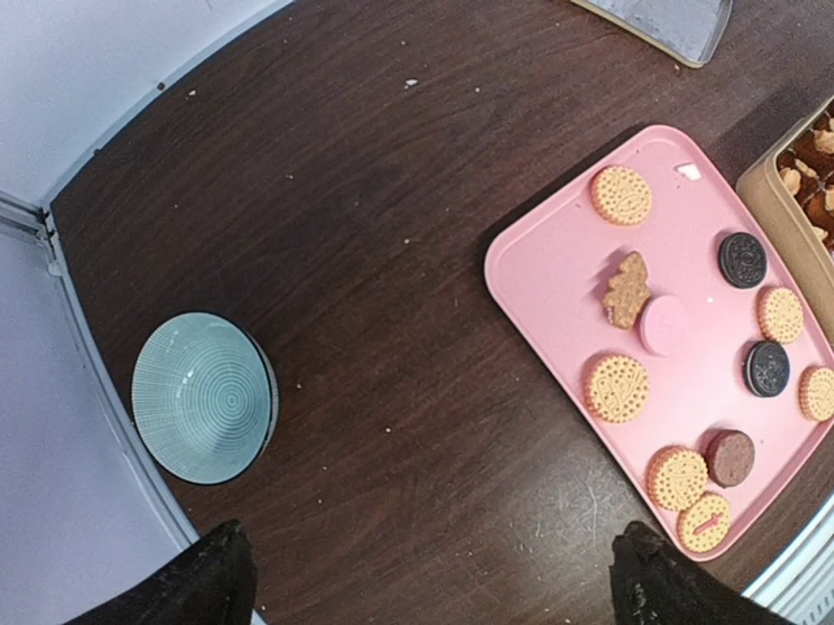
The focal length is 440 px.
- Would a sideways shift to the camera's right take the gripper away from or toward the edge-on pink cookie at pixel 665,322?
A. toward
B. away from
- A
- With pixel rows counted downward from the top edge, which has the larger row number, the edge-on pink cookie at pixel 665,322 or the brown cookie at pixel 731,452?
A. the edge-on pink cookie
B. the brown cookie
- B
